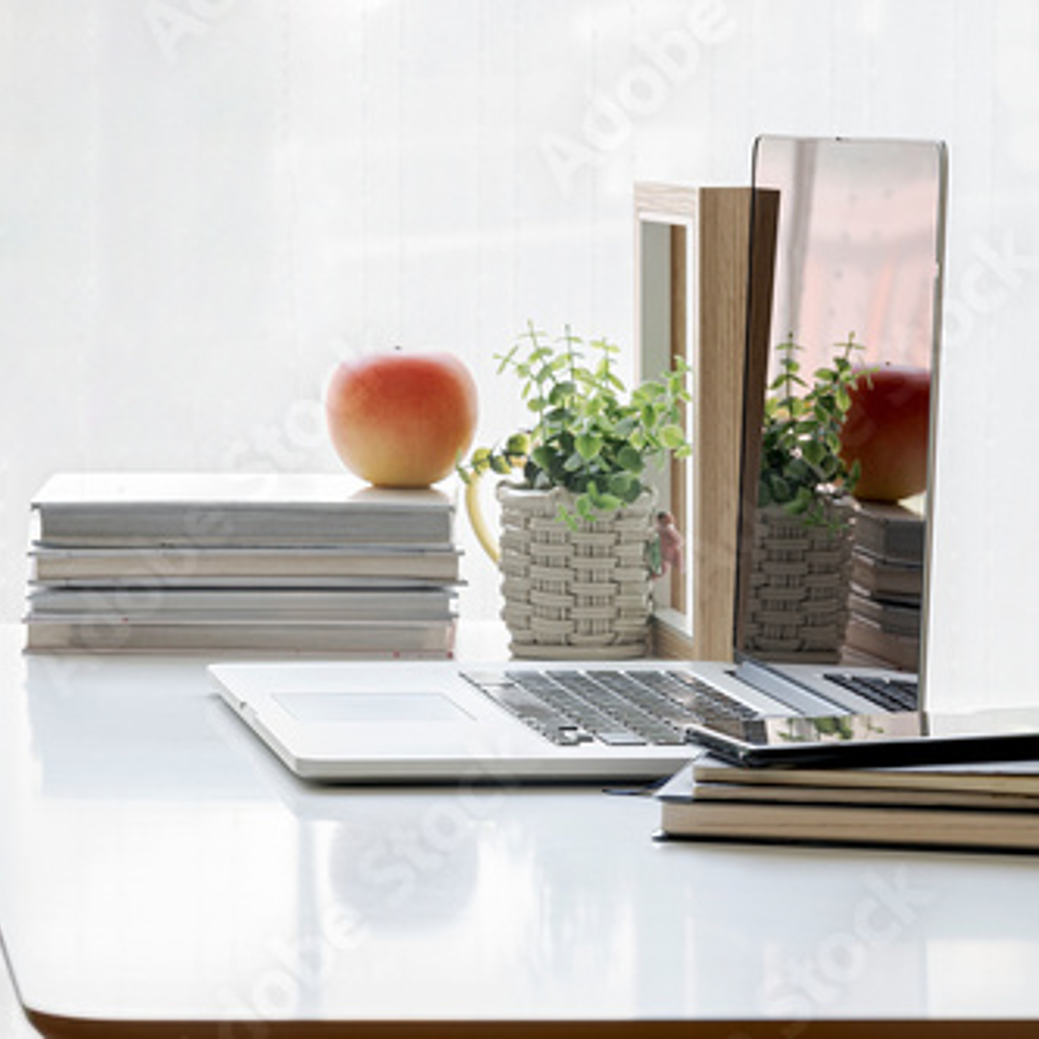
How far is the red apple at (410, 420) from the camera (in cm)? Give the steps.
Opposite edges: (326, 420), (478, 420)
Real span ≈ 8.1 cm
Apparent span = 478 − 326 = 152 px
Focal length ≈ 3500 px
Distance from the camera = focal length × real span ÷ apparent span = 3500 × 8.1 ÷ 152 = 186.5 cm
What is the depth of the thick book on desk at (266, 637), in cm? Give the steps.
Opposite edges: (24, 637), (454, 637)
Real span ≈ 22.1 cm
Apparent span = 454 − 24 = 430 px
Distance from the camera = focal length × real span ÷ apparent span = 3500 × 22.1 ÷ 430 = 179.9 cm
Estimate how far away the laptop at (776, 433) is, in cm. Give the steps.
Opposite edges: (212, 668), (926, 668)
Real span ≈ 33.0 cm
Apparent span = 926 − 212 = 714 px
Distance from the camera = focal length × real span ÷ apparent span = 3500 × 33.0 ÷ 714 = 161.8 cm
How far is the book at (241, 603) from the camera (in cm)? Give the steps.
Opposite edges: (27, 603), (454, 603)
Real span ≈ 21.9 cm
Apparent span = 454 − 27 = 427 px
Distance from the camera = focal length × real span ÷ apparent span = 3500 × 21.9 ÷ 427 = 179.5 cm
